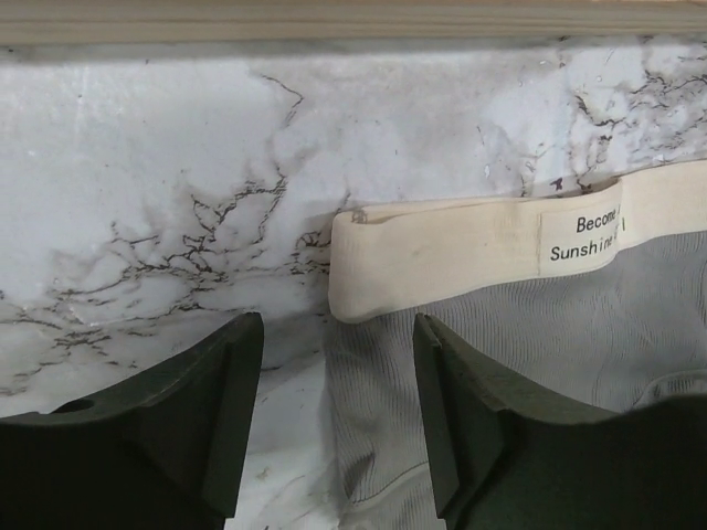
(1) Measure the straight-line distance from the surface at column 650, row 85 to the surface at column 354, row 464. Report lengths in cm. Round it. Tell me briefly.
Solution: 21 cm or so.
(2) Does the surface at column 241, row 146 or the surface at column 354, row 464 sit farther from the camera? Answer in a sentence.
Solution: That would be the surface at column 354, row 464.
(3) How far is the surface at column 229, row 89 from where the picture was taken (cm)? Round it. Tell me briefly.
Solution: Roughly 13 cm.
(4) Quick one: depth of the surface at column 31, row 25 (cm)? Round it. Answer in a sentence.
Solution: It's about 11 cm away.
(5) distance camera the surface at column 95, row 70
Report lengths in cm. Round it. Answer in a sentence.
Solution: It's 12 cm away.
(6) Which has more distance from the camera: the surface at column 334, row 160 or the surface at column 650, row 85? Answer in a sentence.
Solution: It would be the surface at column 650, row 85.
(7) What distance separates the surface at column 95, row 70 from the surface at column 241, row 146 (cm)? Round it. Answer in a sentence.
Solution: My estimate is 4 cm.
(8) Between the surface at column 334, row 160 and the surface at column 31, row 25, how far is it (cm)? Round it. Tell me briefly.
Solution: Best guess: 9 cm.
